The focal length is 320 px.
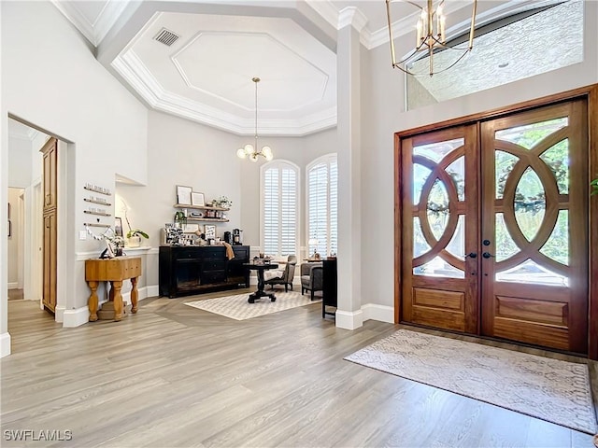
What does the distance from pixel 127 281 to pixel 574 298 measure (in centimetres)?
642

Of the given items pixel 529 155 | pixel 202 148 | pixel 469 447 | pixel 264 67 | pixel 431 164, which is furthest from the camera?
pixel 202 148

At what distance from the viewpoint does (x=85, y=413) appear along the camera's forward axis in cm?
215

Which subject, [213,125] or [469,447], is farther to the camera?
[213,125]

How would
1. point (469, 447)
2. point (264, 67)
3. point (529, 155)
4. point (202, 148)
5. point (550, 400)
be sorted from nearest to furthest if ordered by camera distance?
point (469, 447) → point (550, 400) → point (529, 155) → point (264, 67) → point (202, 148)

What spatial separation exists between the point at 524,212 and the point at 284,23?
378cm

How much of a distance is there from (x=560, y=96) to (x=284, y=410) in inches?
151

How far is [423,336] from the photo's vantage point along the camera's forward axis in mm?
3764

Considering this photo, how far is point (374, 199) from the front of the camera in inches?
177

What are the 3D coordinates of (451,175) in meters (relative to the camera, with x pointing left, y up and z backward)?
(-1.87, 0.59, -3.98)

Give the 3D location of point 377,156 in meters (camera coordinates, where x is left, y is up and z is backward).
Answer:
(-1.08, 0.94, -4.51)

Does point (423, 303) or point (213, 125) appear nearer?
point (423, 303)

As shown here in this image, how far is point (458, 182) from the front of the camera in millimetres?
3934

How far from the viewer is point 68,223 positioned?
4.38 m

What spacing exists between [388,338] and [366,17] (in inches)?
158

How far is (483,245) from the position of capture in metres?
3.72

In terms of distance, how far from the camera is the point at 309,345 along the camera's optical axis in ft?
11.4

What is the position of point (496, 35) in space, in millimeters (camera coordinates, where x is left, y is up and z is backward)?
(-2312, 2203, -3797)

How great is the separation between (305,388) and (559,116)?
360cm

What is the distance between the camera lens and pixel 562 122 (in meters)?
3.29

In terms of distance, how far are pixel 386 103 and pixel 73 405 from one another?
4582 mm

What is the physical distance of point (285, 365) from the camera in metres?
2.94

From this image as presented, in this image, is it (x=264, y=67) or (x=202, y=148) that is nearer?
(x=264, y=67)
